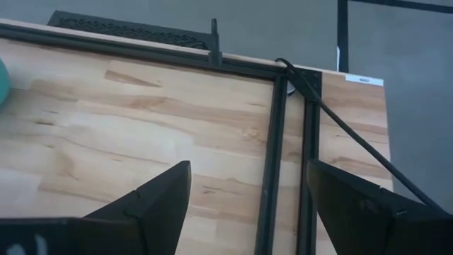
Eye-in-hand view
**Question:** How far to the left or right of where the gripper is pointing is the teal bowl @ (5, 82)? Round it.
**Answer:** 36 centimetres left

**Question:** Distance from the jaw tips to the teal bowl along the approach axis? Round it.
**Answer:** 26 centimetres

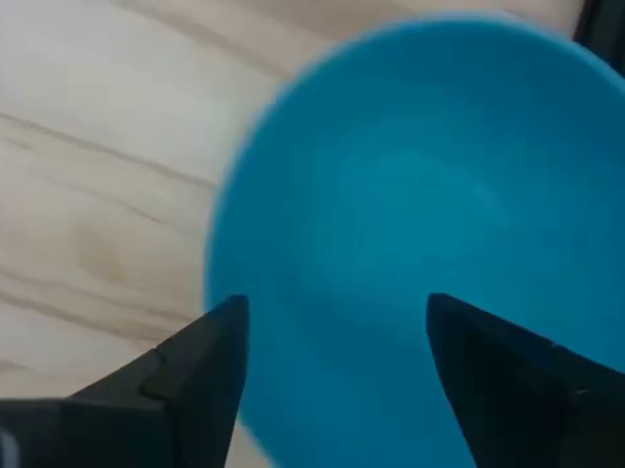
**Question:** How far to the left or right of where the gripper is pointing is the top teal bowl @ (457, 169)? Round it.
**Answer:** 6 centimetres right

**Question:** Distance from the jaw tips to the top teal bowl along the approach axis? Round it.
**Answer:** 9 centimetres

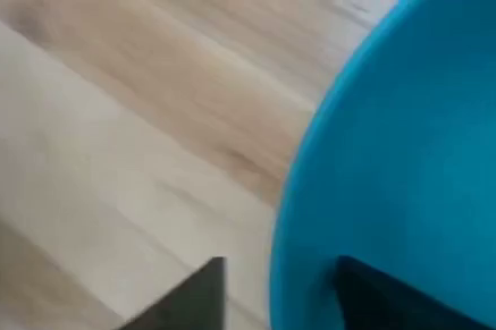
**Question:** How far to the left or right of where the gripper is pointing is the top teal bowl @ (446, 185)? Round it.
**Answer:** 5 centimetres right

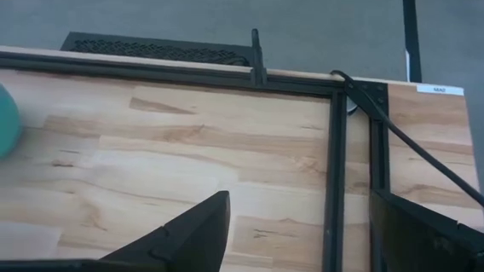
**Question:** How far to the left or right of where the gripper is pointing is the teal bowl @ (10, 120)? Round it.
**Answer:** 35 centimetres left

